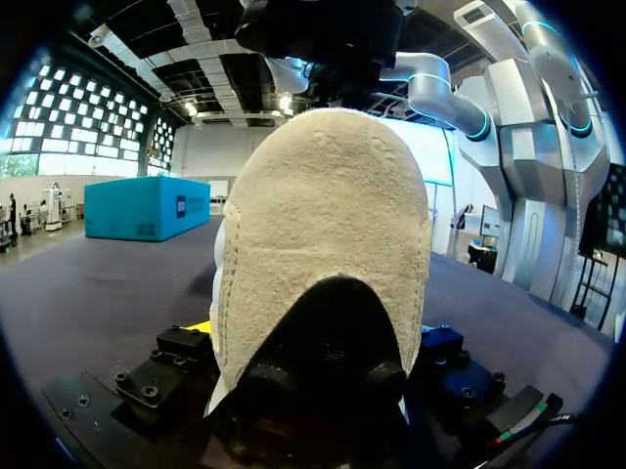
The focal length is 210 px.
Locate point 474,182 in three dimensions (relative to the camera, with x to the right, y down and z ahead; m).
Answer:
(2.413, -0.843, 2.245)

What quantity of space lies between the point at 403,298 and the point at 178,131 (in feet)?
26.191

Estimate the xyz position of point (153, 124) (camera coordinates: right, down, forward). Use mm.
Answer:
(-4761, -3478, 4144)

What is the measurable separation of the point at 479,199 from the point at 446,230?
2.656 feet

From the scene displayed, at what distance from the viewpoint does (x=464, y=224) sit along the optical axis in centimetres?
240.3

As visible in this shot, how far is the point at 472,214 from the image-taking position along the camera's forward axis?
217.2 cm

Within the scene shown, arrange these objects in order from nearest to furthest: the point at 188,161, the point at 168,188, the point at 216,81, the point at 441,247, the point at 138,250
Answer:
the point at 138,250 < the point at 168,188 < the point at 441,247 < the point at 216,81 < the point at 188,161

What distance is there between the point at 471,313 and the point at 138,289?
1.175 feet

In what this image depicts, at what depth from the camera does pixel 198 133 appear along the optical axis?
18.326ft

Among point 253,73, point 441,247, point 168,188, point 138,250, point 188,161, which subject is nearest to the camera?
point 138,250

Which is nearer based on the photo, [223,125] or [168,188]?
[168,188]

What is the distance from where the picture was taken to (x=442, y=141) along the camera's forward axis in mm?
1695

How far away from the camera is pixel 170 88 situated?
3.298 metres

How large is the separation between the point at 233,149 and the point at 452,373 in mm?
7138

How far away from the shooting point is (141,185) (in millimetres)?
312

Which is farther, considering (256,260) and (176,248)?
(176,248)

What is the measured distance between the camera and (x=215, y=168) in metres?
5.981

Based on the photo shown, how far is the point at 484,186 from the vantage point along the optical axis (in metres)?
2.078

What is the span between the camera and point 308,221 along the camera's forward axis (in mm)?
54

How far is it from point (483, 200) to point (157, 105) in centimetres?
804.7

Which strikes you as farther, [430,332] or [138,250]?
[138,250]

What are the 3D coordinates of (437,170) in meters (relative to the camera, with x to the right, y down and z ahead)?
(1.308, -0.712, 1.757)

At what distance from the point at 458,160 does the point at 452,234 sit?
1.209 m
